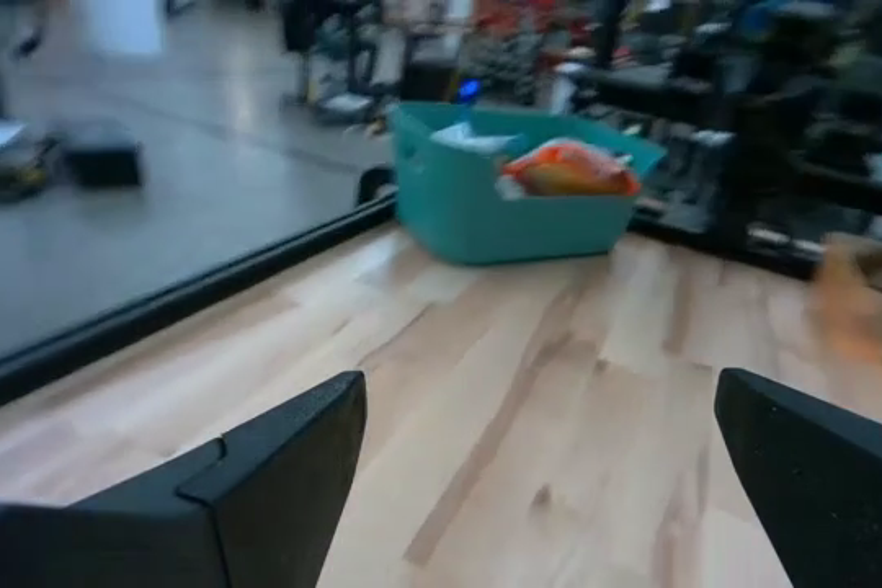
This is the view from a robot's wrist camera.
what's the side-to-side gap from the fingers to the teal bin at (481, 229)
Left by 0.024m.
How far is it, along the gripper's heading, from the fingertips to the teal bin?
0.390m.
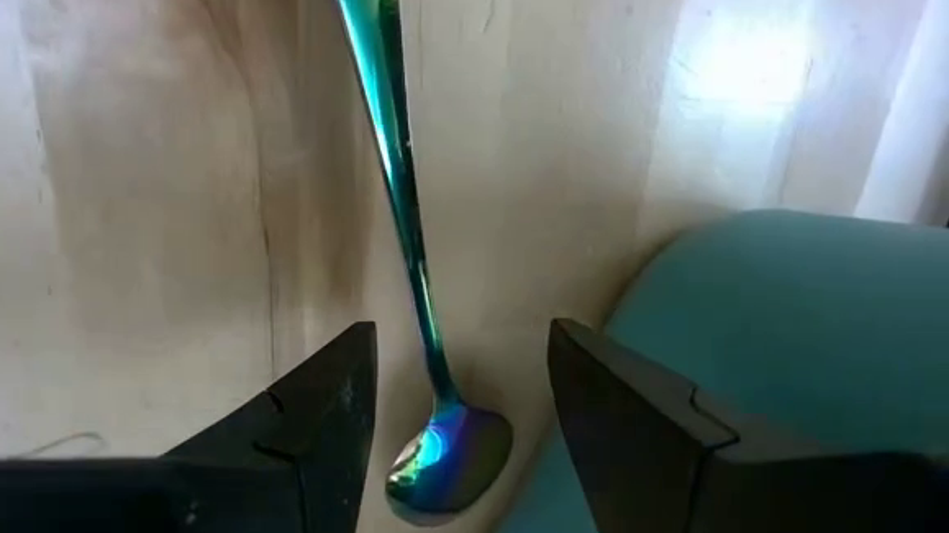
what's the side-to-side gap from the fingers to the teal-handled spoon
Left by 0.003m.
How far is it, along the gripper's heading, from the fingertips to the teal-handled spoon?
0.013m.
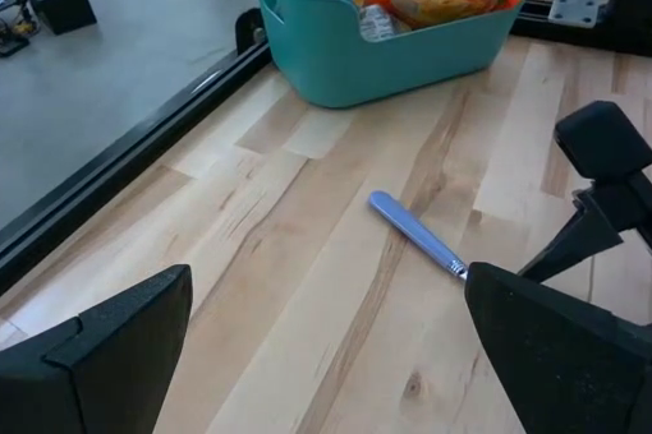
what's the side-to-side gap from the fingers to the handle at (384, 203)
Right by 0.061m.
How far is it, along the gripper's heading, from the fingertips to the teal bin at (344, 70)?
0.307m.
